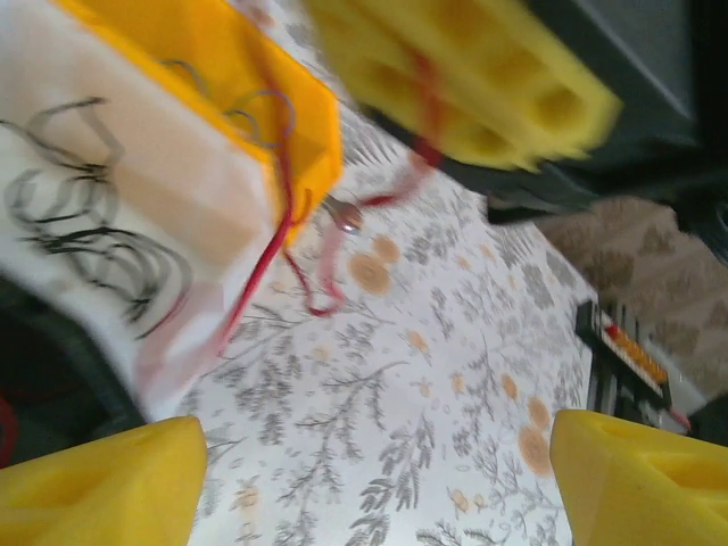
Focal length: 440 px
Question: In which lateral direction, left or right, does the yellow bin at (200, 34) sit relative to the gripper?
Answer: left

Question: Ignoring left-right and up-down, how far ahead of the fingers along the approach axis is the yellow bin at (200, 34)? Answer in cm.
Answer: 29

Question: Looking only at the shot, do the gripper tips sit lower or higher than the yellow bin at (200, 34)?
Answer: lower

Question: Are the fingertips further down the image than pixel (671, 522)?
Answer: no

